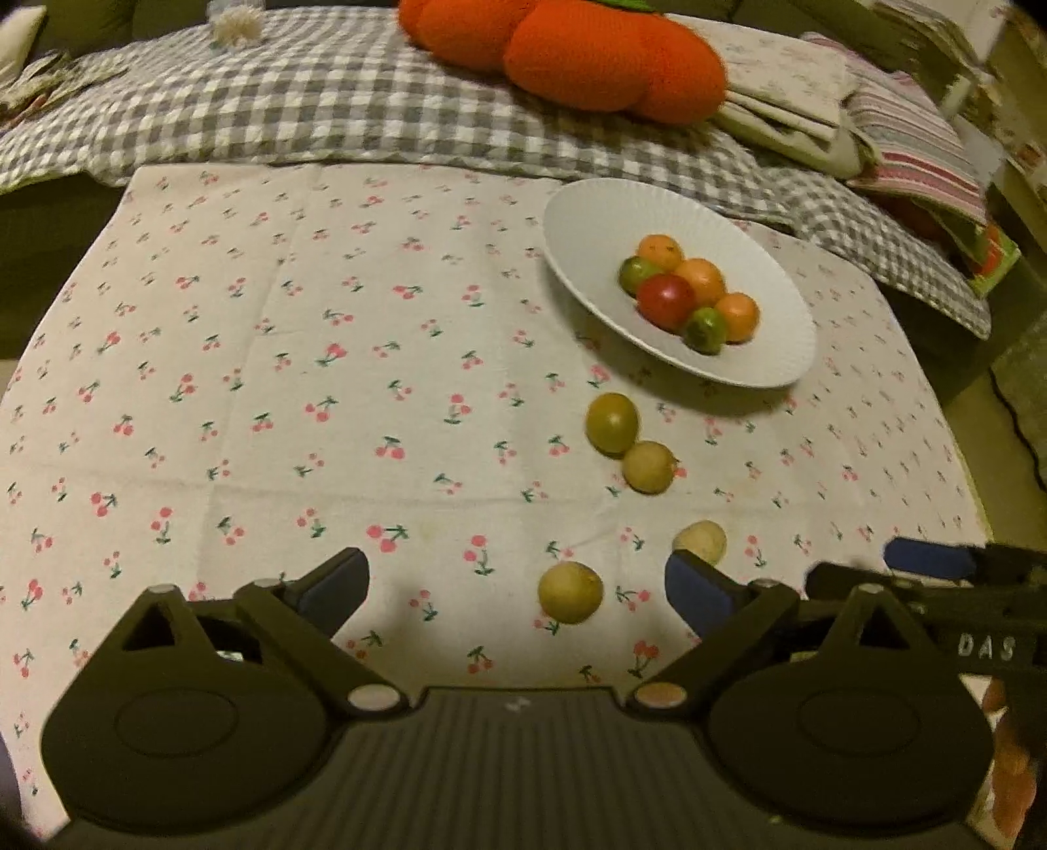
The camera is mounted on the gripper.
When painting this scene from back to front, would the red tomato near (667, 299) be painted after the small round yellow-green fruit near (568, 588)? No
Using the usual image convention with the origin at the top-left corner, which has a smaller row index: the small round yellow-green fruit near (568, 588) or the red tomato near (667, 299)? The red tomato
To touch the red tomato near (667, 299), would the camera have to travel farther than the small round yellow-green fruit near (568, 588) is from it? Yes
